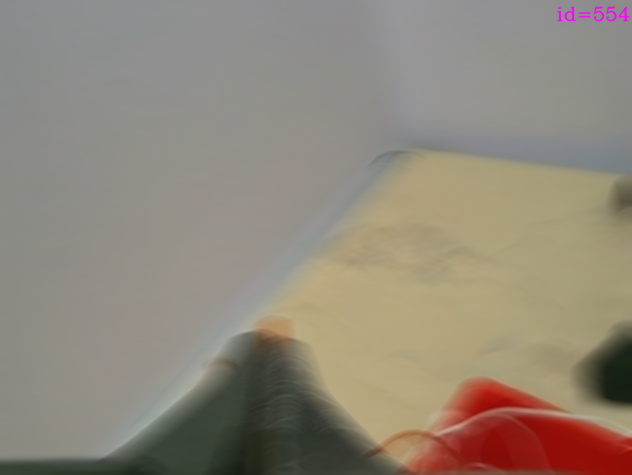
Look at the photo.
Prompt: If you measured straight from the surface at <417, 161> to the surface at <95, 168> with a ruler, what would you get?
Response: 463 mm

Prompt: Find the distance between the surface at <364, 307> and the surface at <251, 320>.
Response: 135 mm

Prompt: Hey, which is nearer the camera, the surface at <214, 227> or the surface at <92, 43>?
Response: the surface at <92, 43>

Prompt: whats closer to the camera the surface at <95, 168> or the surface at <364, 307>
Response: the surface at <95, 168>

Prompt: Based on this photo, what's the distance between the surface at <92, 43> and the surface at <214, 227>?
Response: 225 mm

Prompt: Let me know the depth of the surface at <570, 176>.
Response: 705 mm

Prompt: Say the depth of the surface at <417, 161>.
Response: 824 mm

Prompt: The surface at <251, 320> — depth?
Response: 665 mm

